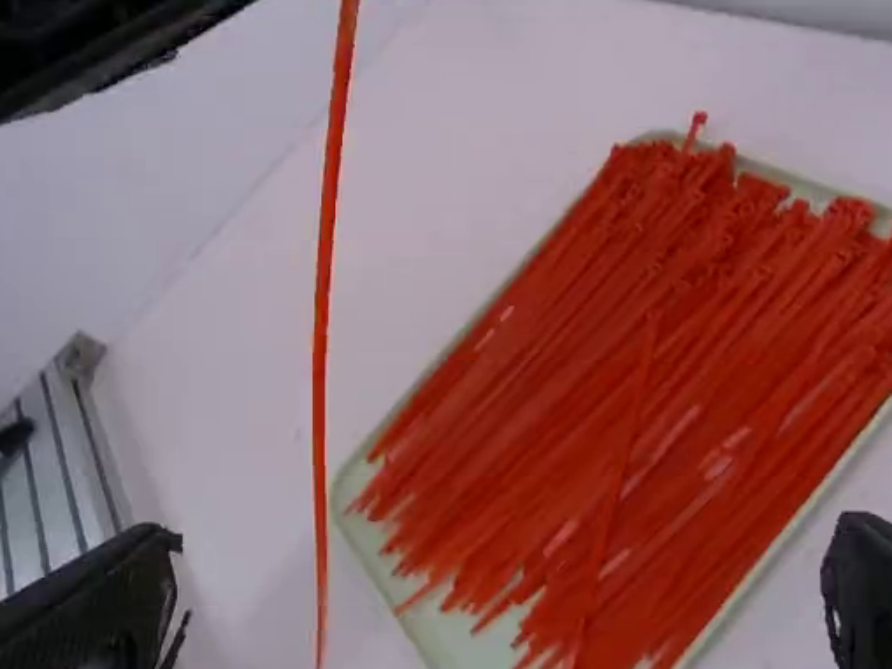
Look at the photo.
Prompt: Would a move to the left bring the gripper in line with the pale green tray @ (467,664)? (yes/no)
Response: Yes

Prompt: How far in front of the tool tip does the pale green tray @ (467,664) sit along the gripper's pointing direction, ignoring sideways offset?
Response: 7.5 inches

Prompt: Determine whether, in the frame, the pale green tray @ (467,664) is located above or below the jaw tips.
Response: Below

